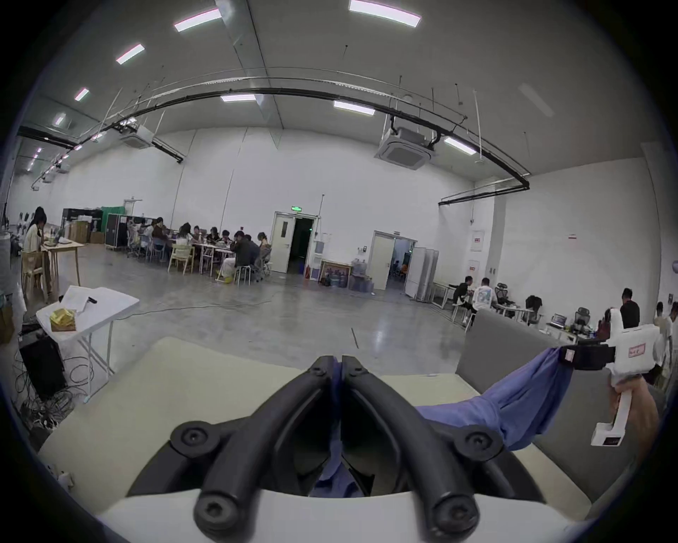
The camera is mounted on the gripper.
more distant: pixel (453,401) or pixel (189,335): pixel (189,335)
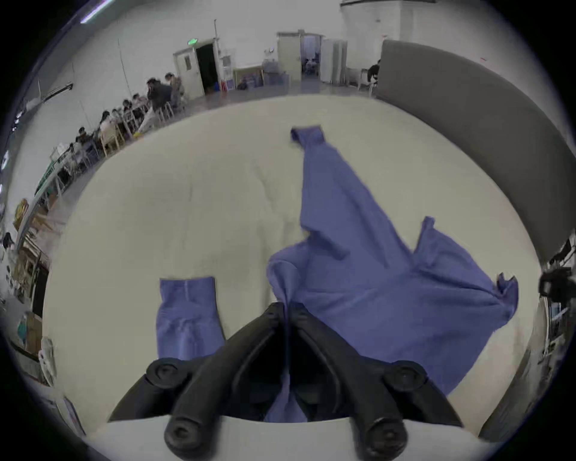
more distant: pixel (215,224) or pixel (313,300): pixel (215,224)
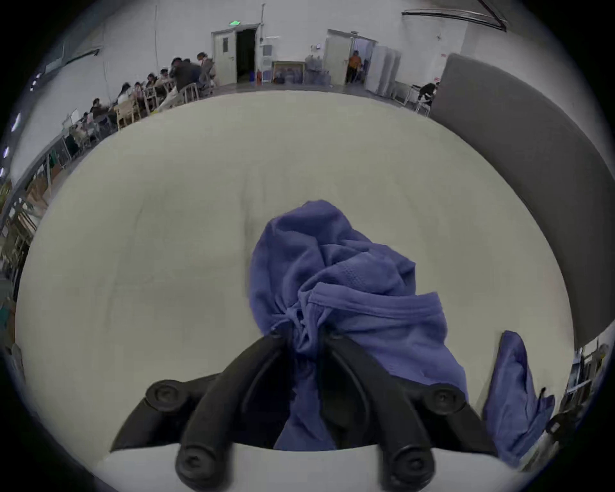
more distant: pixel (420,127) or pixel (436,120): pixel (436,120)
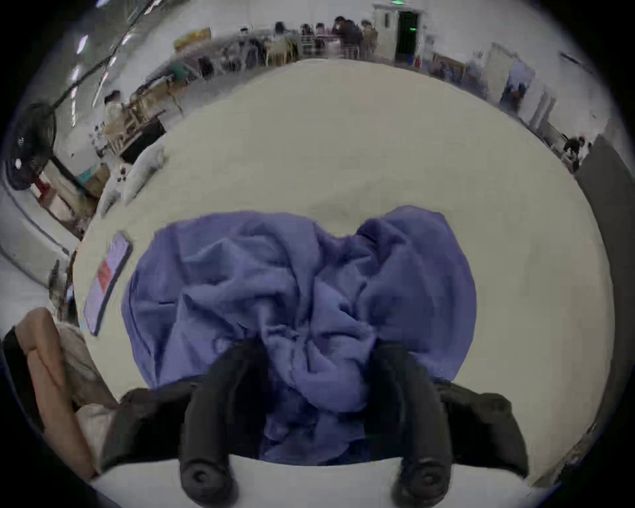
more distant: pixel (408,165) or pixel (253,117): pixel (253,117)
